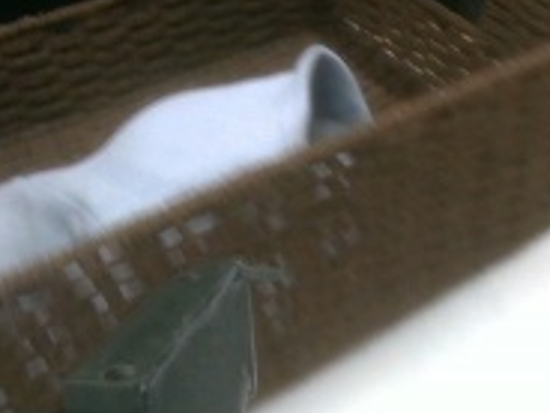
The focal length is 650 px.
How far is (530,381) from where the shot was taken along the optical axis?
27.5 cm

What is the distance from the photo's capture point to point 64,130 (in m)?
0.455

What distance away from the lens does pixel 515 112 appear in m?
0.261

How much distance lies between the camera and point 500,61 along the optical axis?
35.7 cm

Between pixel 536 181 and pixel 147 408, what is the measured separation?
0.904 ft

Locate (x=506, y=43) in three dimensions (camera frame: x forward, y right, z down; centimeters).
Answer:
(35.0, 12.8, -9.1)

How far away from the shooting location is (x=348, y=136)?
0.226 meters

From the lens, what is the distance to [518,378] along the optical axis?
278 millimetres

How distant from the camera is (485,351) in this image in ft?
0.954

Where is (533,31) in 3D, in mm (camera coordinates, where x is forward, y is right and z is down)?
(329, 135, -93)

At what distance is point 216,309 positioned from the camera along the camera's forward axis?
0.085 meters

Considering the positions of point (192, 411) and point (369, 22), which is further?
point (369, 22)

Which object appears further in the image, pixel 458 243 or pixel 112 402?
pixel 458 243

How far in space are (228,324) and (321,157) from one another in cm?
14.0

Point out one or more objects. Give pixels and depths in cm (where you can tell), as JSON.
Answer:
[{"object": "basket wall", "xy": [449, 88]}, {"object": "cloth", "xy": [153, 151], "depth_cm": 32.2}]

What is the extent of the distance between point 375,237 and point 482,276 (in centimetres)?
9.1

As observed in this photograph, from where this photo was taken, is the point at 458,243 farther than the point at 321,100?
No

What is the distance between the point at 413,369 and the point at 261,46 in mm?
290
